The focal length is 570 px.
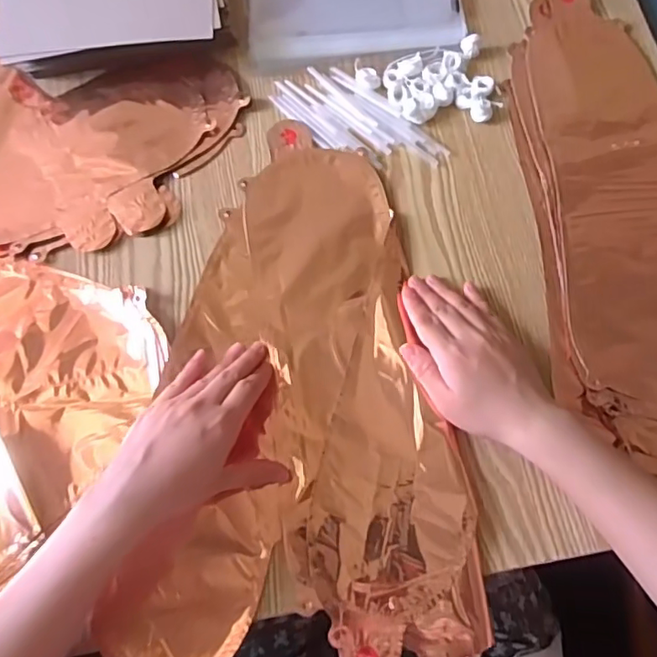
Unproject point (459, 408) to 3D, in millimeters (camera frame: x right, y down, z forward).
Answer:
(93, 56, 403)

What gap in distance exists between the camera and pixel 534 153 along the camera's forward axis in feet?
1.639

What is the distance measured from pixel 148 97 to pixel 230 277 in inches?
7.89

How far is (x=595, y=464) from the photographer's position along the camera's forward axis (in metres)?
0.375

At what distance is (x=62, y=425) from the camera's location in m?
0.451

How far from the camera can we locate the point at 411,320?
1.455 feet

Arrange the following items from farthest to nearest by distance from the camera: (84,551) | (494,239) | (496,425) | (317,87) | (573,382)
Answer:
(317,87) → (494,239) → (573,382) → (496,425) → (84,551)

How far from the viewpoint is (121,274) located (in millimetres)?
491

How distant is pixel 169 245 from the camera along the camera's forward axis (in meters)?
0.498

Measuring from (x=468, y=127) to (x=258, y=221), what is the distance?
209 millimetres

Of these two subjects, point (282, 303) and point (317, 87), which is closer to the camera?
point (282, 303)

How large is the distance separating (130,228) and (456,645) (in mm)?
408

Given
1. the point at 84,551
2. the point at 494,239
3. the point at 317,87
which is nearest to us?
the point at 84,551

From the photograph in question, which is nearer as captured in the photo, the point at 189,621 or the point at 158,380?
the point at 189,621

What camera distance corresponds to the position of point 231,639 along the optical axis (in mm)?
399

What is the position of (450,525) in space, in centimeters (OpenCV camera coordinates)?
(8.7, 14.1, 40.8)

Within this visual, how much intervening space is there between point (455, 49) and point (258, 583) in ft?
1.601

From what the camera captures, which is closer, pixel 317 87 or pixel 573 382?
pixel 573 382

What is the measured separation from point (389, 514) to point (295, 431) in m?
0.092

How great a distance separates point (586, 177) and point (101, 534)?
1.517 ft

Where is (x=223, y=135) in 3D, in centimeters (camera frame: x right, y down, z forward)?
(-9.4, -17.5, 52.5)

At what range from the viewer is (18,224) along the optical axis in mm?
504

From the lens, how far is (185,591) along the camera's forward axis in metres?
0.414
